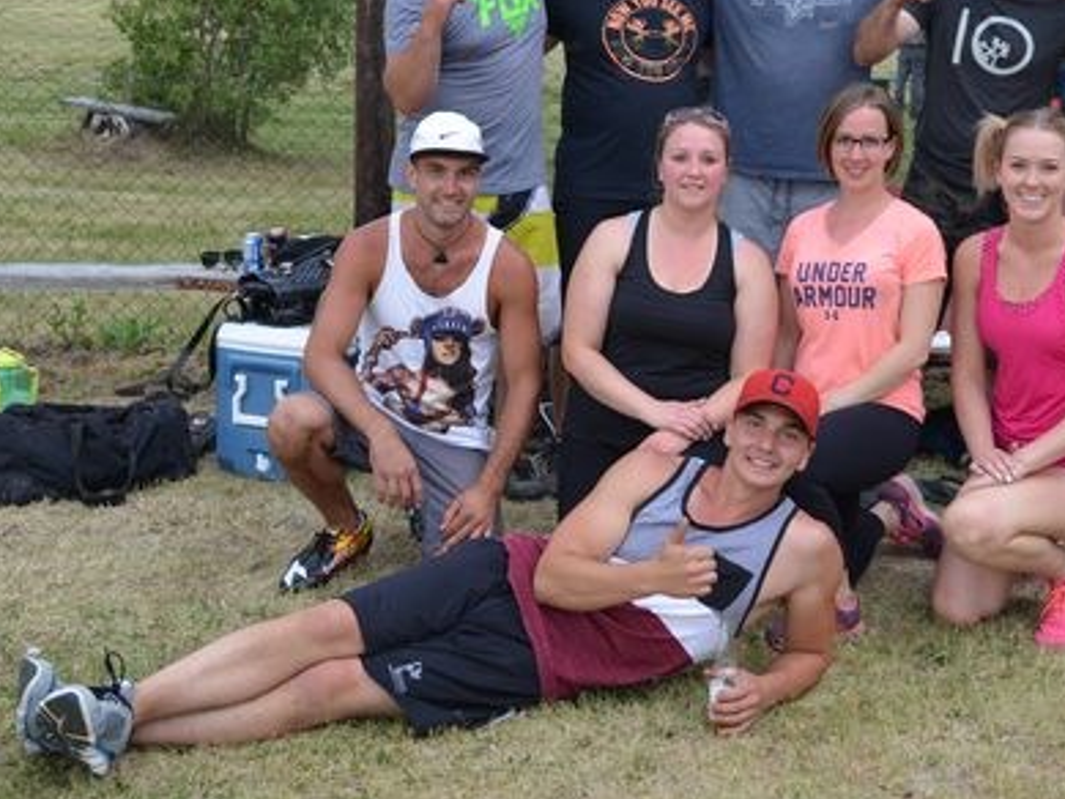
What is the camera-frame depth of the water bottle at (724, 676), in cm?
401.4
